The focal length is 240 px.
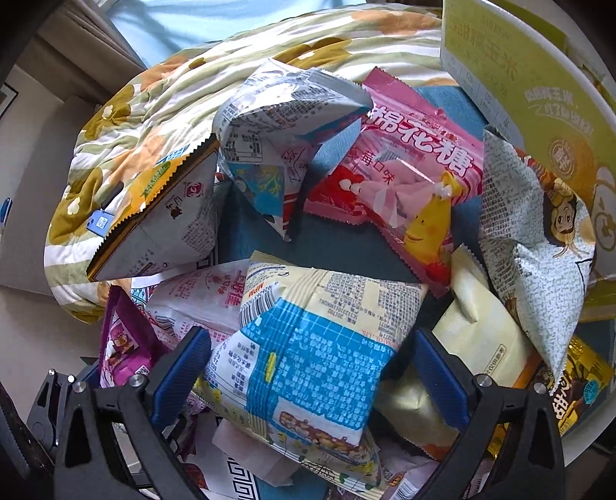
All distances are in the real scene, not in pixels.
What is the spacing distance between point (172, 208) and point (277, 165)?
6.7 centimetres

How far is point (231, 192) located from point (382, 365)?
0.588ft

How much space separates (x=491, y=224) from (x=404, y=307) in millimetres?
60

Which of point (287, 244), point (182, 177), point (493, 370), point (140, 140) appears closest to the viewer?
point (493, 370)

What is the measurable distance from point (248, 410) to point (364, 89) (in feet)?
0.53

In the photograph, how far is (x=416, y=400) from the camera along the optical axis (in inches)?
3.27

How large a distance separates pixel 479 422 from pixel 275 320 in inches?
3.11

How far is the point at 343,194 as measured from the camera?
121 mm

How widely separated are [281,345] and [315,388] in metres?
0.02

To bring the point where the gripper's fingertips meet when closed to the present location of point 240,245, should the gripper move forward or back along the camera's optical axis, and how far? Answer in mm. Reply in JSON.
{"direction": "forward", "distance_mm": 50}

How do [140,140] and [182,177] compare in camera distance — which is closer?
[182,177]

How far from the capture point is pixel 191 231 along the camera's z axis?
0.13 meters

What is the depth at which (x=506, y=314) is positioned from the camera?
82 millimetres

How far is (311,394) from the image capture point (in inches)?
2.88

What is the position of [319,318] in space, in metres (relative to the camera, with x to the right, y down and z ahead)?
(0.004, 0.020, 0.084)

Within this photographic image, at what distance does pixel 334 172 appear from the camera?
0.384 feet

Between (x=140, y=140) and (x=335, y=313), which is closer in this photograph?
(x=335, y=313)

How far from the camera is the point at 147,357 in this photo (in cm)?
12.1

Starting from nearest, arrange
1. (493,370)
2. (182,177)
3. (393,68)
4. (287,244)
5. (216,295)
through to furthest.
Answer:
(493,370) → (182,177) → (216,295) → (287,244) → (393,68)

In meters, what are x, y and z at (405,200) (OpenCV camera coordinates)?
(0.045, -0.028, 0.101)

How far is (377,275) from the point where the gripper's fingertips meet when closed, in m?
0.06

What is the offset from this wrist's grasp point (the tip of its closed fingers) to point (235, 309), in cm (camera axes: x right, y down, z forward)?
(-4.7, -0.7, 1.3)

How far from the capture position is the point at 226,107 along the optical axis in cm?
11.1

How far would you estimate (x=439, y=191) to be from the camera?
0.09 meters

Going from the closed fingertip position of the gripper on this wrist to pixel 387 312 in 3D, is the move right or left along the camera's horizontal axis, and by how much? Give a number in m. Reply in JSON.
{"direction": "right", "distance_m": 0.031}

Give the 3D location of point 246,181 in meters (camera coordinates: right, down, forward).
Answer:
(-0.036, -0.048, 0.131)

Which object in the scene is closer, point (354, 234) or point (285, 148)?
point (285, 148)
